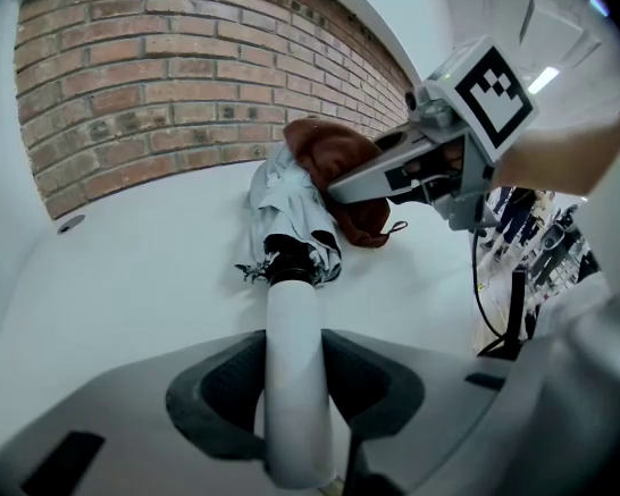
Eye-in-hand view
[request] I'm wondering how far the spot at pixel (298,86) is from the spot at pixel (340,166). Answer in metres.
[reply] 0.571 metres
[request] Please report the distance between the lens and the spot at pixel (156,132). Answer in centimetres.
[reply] 25.4 centimetres
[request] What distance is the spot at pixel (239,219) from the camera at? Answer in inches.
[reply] 8.6 inches
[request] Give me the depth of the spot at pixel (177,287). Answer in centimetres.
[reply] 12.2 centimetres
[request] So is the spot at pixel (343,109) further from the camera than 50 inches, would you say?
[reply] No
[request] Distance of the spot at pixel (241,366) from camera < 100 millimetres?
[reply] Yes
